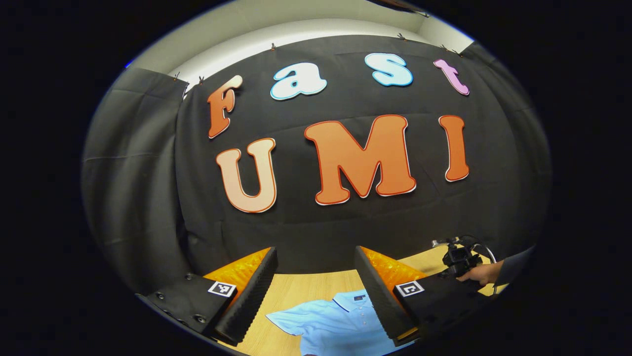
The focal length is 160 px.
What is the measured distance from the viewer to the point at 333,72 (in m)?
0.497

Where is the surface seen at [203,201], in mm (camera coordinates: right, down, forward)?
(-594, 120, 682)

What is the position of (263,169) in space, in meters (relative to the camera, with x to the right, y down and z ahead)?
(-0.203, -0.052, 0.596)

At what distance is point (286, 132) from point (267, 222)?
425 millimetres

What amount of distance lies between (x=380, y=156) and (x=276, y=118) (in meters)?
0.425

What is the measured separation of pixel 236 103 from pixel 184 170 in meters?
0.519

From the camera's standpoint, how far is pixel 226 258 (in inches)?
27.58

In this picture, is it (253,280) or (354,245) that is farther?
(354,245)

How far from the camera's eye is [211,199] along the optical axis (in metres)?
0.672

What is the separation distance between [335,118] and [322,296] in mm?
778

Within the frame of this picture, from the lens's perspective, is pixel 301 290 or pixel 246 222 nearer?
pixel 301 290

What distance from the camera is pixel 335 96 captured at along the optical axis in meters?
0.516

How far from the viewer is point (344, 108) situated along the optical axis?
0.519 meters

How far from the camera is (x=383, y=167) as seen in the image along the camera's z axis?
1.712 feet

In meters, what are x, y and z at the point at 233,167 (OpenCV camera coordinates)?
(-0.356, -0.067, 0.621)

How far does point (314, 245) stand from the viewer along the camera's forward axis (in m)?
0.623

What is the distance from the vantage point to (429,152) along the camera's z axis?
481 mm

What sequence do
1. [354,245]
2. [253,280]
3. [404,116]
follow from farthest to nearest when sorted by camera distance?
[354,245] → [404,116] → [253,280]

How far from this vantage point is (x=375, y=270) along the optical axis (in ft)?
0.316

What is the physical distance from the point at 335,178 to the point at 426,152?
1.242 feet

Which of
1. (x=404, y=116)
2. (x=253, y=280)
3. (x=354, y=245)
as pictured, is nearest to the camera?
(x=253, y=280)

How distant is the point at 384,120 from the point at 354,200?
35.6 cm

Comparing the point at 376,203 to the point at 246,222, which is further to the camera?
the point at 246,222
